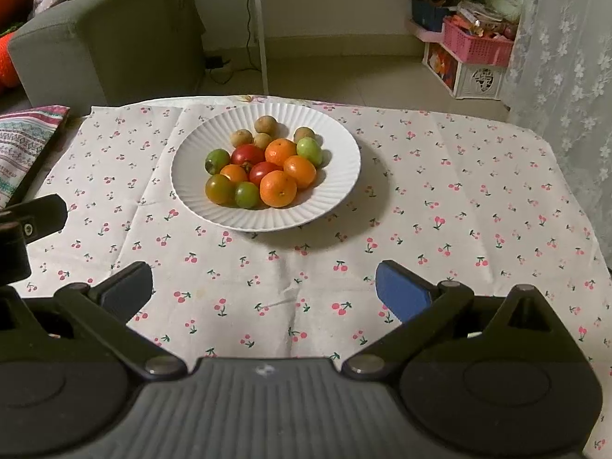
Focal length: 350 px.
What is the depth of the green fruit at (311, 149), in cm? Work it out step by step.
Physical span ≈ 3.2 cm
Opposite edges: (298, 141), (322, 157)
Apparent span = √((322 - 298)² + (157 - 141)²) = 29 px
Distance = focal length · physical span / apparent span = 350 · 3.2 / 29 = 38.6 cm
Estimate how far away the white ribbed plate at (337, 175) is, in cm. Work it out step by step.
Physical span ≈ 20.9 cm
Opposite edges: (170, 177), (360, 157)
Apparent span = √((360 - 170)² + (177 - 157)²) = 191 px
Distance = focal length · physical span / apparent span = 350 · 20.9 / 191 = 38.3 cm
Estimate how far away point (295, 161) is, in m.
0.367
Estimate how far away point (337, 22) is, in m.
1.296
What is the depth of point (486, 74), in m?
1.031
